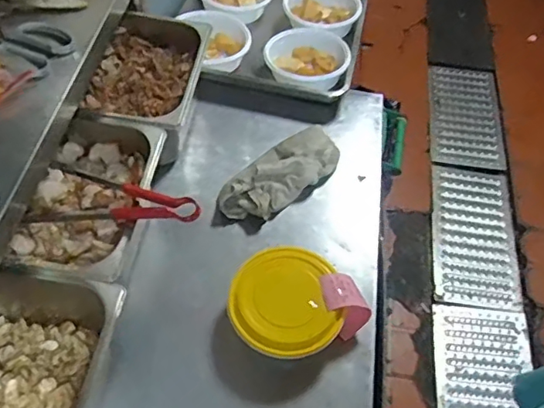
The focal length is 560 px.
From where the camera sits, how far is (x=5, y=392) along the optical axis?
73.5 centimetres

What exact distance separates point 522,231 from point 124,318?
1.72m

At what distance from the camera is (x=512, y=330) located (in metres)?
1.80

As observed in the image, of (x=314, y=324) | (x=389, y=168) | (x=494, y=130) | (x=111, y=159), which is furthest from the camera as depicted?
(x=494, y=130)

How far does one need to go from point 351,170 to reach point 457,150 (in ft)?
4.62

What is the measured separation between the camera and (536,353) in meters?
1.78

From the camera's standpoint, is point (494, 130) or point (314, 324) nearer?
point (314, 324)

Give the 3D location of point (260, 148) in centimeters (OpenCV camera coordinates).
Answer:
(-2.3, -10.6, 107.7)

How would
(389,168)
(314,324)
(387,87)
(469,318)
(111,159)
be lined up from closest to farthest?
(314,324) < (111,159) < (389,168) < (469,318) < (387,87)

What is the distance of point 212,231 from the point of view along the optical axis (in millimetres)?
946

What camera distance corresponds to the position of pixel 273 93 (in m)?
1.16

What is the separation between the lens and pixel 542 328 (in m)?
1.81

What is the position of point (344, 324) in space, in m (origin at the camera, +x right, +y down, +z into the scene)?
(0.105, 0.175, 0.812)

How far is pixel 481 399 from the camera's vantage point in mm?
1684

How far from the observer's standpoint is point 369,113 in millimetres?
1156

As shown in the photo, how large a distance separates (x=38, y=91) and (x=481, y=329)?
155.1 cm

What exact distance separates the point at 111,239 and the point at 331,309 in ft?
1.09

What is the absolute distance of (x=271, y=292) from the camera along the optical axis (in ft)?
2.66

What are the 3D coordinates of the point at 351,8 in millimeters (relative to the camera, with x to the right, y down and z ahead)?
(190, -462, 1319)

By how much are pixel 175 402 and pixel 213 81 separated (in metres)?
0.63

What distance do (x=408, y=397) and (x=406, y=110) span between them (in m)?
1.43

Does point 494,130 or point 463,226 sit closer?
point 463,226

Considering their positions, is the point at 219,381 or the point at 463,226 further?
the point at 463,226
